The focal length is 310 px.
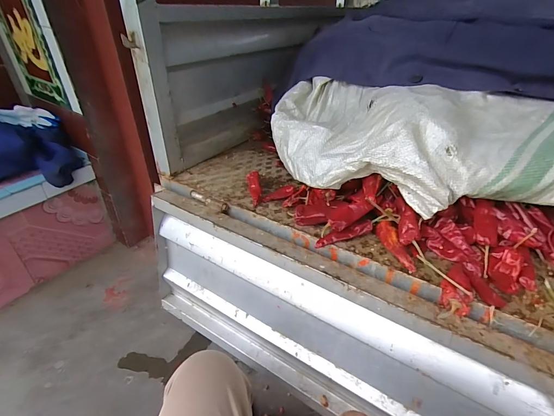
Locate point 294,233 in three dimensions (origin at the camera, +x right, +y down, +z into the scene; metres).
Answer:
(0.028, 0.041, 0.501)

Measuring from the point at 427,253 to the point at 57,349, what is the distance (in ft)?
3.458

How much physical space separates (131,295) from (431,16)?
1.163 meters

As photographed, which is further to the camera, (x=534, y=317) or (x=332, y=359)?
(x=332, y=359)

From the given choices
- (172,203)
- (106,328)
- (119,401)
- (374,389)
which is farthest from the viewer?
(106,328)

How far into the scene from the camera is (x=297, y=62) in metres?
0.746

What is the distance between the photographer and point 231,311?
0.606 m

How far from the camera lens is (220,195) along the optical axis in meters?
0.577

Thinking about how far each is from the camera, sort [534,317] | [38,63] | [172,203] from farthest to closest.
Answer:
[38,63] → [172,203] → [534,317]

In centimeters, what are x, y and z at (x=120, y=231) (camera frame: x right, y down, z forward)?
(-65.7, 9.9, 130.4)

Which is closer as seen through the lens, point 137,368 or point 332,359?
point 332,359

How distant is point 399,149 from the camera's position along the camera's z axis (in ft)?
1.357

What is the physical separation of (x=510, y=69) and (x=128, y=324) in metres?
1.184

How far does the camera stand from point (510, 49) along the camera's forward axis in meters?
0.539

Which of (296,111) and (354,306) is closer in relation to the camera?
(354,306)

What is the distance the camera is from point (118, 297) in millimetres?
1100

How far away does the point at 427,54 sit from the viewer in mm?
568

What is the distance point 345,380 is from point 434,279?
22.1 cm

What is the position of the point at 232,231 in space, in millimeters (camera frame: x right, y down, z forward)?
(-73, 38, 505)

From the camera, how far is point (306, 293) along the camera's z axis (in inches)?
18.96

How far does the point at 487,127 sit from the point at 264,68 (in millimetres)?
566

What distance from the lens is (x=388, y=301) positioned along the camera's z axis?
0.389 metres

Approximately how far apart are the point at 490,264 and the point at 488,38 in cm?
41.6
